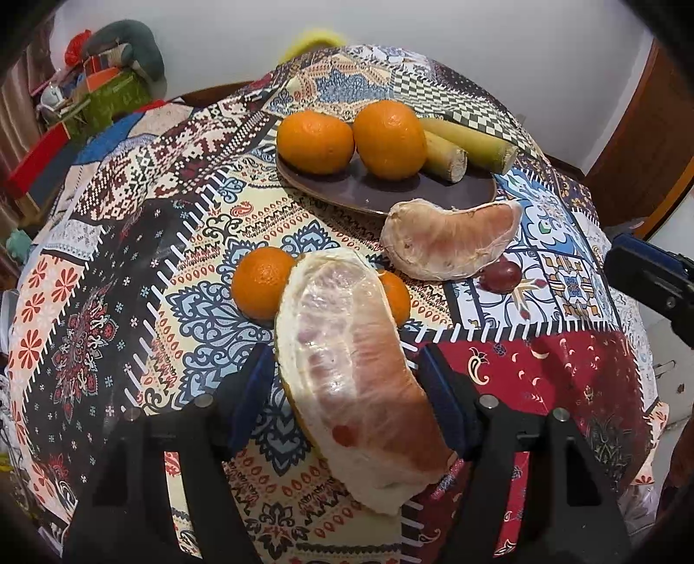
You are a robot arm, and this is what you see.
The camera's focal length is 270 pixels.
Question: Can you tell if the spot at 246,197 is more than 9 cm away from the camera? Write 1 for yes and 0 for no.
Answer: 1

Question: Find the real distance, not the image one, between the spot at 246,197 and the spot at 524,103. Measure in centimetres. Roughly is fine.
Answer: 183 cm.

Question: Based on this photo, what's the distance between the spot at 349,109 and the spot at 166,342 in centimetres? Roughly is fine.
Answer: 34 cm.

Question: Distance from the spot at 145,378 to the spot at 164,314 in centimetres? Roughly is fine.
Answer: 4 cm.

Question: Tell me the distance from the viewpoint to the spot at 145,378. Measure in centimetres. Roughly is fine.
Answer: 10 cm.

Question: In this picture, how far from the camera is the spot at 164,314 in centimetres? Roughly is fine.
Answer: 12 cm.

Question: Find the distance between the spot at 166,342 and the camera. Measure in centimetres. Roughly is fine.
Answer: 11 cm.

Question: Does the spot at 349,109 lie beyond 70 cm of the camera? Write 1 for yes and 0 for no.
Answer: 0

